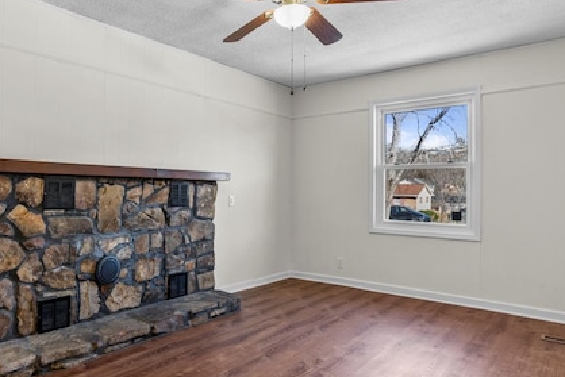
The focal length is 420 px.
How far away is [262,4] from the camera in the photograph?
3227mm

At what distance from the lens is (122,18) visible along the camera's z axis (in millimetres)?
3417

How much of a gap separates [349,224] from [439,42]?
7.52 feet

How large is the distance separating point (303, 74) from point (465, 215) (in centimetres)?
243

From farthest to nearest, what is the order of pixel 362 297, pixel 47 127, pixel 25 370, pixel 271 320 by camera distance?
pixel 362 297
pixel 271 320
pixel 47 127
pixel 25 370

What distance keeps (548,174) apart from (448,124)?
1.09 meters

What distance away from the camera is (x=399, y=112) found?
5.18 metres

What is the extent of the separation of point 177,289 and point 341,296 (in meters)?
1.87

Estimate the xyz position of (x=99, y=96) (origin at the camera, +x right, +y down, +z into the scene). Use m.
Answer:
(-1.58, -0.79, 3.49)

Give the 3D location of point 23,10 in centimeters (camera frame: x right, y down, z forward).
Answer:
(-193, -133, 296)

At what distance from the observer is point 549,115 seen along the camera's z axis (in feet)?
13.8

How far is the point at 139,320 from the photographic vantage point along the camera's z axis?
10.8 feet

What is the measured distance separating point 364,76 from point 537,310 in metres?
3.05

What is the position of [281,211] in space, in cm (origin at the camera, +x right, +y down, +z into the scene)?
(-3, 31, 569)

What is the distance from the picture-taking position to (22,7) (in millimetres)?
2949

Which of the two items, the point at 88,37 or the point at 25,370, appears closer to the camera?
the point at 25,370

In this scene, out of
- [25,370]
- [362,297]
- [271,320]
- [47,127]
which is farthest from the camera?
[362,297]

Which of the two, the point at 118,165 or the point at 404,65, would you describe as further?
the point at 404,65

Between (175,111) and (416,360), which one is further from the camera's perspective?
(175,111)

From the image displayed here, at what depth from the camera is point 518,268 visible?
4.35 m

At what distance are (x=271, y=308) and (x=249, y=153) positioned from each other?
1900mm

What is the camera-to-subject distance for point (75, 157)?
331 centimetres

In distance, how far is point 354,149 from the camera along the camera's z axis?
5355 mm
